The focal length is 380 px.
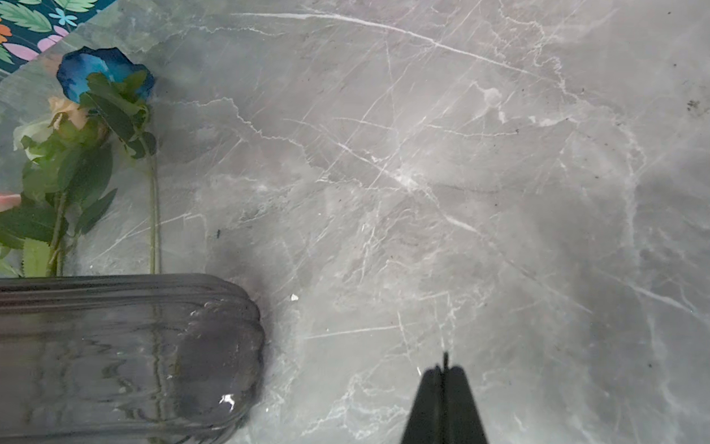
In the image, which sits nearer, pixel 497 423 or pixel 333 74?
pixel 497 423

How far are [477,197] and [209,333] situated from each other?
168mm

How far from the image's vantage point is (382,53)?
0.928ft

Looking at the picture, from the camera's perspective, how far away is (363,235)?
25.2cm

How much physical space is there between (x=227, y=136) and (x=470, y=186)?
0.24 m

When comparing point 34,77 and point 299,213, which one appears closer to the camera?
point 299,213

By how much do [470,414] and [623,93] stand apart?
0.18 m

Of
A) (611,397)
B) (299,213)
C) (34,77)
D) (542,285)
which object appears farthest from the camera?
(34,77)

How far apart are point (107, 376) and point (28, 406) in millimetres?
25

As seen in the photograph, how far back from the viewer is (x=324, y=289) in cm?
26.0

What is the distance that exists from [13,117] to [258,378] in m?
0.66

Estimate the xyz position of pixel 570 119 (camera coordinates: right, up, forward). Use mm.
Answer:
(119, 52, 187)

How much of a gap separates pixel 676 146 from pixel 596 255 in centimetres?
6.4

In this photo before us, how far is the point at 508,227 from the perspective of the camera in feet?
0.64

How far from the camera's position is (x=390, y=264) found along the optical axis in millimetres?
235

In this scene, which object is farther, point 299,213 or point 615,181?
point 299,213

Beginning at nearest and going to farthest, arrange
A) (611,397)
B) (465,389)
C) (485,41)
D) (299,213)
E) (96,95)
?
(465,389)
(611,397)
(485,41)
(299,213)
(96,95)

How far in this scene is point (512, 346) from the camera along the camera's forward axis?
0.600 ft

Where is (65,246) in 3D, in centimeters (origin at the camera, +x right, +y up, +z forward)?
(-28.1, -1.7, 46.9)

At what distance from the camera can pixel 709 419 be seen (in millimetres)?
132

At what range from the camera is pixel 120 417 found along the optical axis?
0.23 m

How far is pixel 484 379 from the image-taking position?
7.41 inches

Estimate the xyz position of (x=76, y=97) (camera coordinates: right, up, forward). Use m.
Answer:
(-0.271, 0.123, 0.446)
